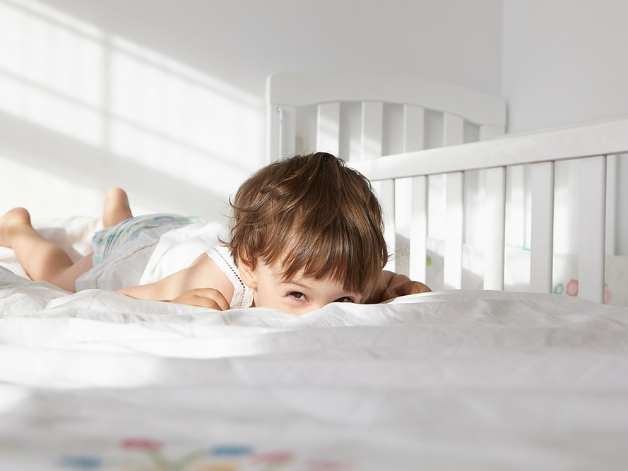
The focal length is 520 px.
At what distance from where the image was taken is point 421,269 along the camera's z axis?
1.16 m

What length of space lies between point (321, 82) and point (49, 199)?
94 centimetres

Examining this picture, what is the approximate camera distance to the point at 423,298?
0.69 metres

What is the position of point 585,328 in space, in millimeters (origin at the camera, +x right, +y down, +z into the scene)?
(259, 89, 503)

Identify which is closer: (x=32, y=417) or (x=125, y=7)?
(x=32, y=417)

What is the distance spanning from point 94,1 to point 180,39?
28 cm

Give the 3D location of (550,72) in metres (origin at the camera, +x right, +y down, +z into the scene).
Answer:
(0.84, -0.58, 1.88)

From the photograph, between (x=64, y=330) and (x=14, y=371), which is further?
(x=64, y=330)

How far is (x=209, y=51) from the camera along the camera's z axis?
1733mm

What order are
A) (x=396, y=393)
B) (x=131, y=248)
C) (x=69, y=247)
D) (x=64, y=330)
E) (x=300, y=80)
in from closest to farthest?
(x=396, y=393)
(x=64, y=330)
(x=131, y=248)
(x=69, y=247)
(x=300, y=80)

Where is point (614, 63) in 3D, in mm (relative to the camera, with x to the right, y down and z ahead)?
(931, -531, 1635)

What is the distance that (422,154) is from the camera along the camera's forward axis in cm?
112

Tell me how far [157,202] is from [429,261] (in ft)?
2.94

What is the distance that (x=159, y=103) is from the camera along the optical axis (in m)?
1.71

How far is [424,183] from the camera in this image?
114 cm

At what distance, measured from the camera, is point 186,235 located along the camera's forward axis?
4.03ft

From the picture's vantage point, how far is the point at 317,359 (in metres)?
0.33

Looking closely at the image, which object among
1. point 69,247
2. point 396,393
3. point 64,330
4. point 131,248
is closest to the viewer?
point 396,393

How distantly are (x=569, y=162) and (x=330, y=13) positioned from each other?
37.8 inches

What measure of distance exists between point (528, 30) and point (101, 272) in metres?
1.74

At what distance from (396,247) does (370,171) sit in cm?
50

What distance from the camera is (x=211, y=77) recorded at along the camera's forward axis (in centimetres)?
174

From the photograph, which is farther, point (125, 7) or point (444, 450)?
point (125, 7)
